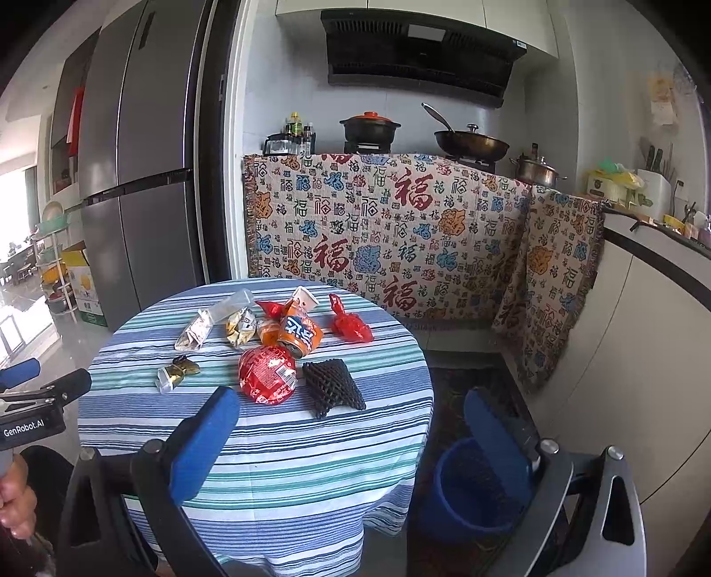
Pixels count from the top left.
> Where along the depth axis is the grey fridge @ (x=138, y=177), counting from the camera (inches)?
Somewhere near 26.4 inches.
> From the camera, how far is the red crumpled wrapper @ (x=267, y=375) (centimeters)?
I'd say 34.4 centimeters.
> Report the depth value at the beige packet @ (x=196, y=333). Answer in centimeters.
Its depth is about 39.8 centimeters.
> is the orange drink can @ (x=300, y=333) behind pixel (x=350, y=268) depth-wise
no
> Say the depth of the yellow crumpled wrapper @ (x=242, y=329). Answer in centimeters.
About 43.5 centimeters from the camera.
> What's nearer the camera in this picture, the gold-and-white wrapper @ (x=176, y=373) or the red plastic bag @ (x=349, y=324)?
The gold-and-white wrapper, I think.
